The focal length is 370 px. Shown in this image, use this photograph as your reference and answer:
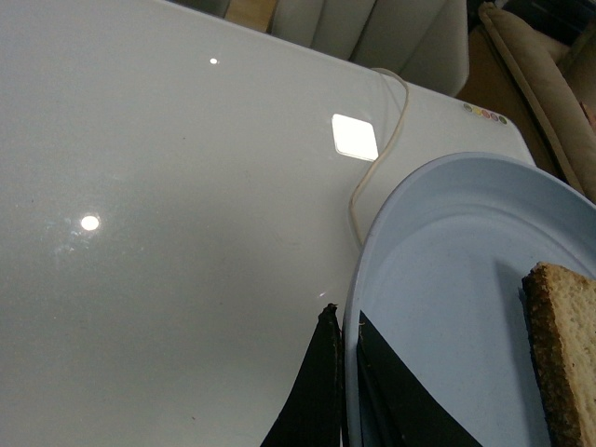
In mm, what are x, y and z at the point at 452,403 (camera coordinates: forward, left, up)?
(115, -48, -55)

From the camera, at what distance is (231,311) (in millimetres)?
379

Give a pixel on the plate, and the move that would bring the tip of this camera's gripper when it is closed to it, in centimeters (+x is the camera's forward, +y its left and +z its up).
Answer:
[447,261], offset (4.3, -4.9, 0.9)

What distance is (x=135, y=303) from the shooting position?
0.34m

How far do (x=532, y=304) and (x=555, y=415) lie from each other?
4.3 cm

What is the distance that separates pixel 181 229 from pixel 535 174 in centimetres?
33.2

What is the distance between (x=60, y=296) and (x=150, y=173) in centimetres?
16.0

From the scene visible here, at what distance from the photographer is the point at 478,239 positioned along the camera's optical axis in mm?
159

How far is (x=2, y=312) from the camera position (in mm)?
300

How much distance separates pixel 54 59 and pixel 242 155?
249mm

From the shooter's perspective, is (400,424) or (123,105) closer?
(400,424)

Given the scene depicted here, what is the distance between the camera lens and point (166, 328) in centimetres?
34.5

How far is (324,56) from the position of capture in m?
0.68

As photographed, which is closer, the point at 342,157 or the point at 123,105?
the point at 123,105

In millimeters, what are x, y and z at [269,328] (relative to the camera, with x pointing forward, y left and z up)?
(388, 30, -104)

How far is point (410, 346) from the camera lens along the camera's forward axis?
4.63 inches

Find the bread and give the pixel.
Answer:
(562, 345)

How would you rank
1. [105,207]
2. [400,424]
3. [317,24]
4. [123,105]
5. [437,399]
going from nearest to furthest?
[400,424] → [437,399] → [105,207] → [123,105] → [317,24]

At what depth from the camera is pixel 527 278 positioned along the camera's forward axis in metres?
0.16
